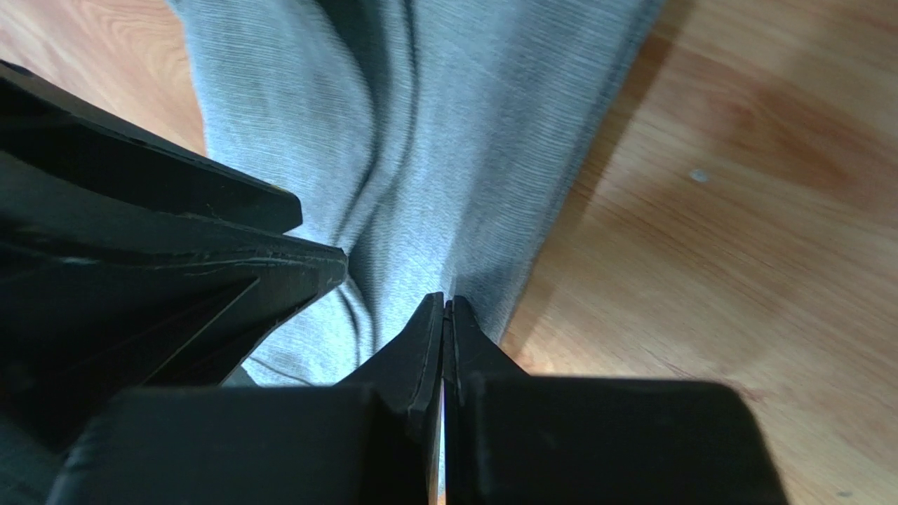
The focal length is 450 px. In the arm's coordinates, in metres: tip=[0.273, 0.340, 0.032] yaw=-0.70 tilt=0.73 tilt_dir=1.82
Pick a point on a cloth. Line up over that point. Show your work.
Cloth: pixel (412, 109)
Spot straight below the gripper: (457, 290)
Offset right in the picture ~ -0.018 m
Offset up in the picture ~ 0.059 m
Picture right, in the arm's axes = (cos(yaw), sin(yaw)) = (cos(-0.70), sin(-0.70)) = (0.765, -0.644)
Picture up, in the arm's axes = (-sin(yaw), cos(yaw)) = (0.644, 0.765)
Move = offset right * picture right + offset up * picture up = -0.018 * (0.765, -0.644) + 0.059 * (0.644, 0.765) = (0.024, 0.057) m
New position = tip + move = (0.273, 0.340) + (0.024, 0.057) = (0.297, 0.397) m
Distance to move = sqrt(0.024**2 + 0.057**2) = 0.062 m
Lined up before the move (within 0.02 m)? 0.062 >= 0.02, so no
